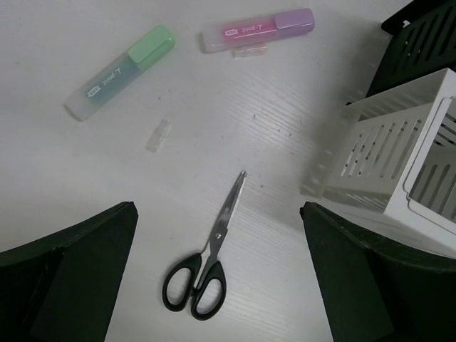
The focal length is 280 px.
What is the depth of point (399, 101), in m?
0.225
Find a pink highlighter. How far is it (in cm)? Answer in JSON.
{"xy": [256, 30], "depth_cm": 27.5}
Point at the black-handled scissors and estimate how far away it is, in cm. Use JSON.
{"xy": [203, 267], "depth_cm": 28.6}
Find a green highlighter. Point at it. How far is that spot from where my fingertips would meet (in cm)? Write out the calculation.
Where the fingertips would meet: pixel (219, 205), depth ≈ 14.9 cm
Green highlighter: pixel (122, 71), depth ≈ 25.7 cm
Forward = object depth - fingertip depth = 25.7 - 14.9 = 10.8 cm
Right of the fingertips ≈ -9.4 cm
Down from the fingertips ≈ -11.2 cm
Total distance = √(forward² + right² + down²) = √(10.8² + (-9.4)² + (-11.2)²) = 18.2 cm
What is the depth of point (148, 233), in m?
0.279
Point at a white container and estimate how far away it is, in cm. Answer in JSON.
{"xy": [385, 157], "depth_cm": 20.9}
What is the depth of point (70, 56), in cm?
26.1
